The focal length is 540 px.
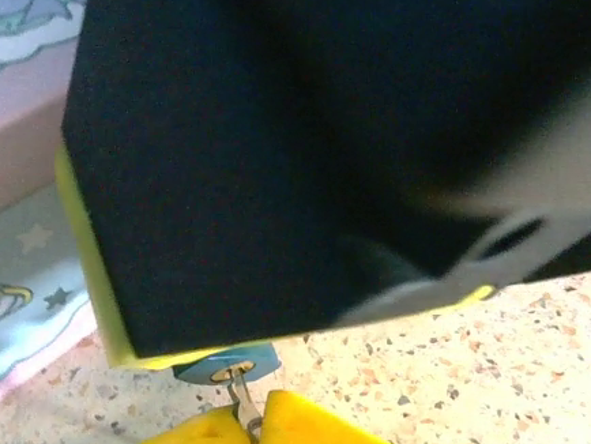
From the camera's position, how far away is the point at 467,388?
13.5 cm

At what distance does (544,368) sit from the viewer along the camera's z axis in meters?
0.14

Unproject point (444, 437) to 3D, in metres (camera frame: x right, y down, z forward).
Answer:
(0.035, 0.050, 0.127)

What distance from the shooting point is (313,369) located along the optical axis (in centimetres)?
13.4

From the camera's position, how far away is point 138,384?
128mm

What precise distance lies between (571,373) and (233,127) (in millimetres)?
124

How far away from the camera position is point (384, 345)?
139 millimetres

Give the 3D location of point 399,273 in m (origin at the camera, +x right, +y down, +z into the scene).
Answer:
(0.008, 0.004, 0.045)

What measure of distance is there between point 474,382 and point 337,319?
101 mm

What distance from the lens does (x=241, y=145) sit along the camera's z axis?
5.1cm

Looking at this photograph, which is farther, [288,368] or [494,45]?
[288,368]

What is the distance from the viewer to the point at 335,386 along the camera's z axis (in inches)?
5.21

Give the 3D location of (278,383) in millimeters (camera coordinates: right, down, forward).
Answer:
(-4, 40, 131)

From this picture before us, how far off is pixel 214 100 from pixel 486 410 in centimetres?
11.2

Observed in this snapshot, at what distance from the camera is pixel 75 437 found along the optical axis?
12.0cm

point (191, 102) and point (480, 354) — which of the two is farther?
point (480, 354)

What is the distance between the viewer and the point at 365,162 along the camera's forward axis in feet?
0.14

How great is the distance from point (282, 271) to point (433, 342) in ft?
0.33

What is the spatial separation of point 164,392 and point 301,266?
93 millimetres

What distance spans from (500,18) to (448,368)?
0.382 feet
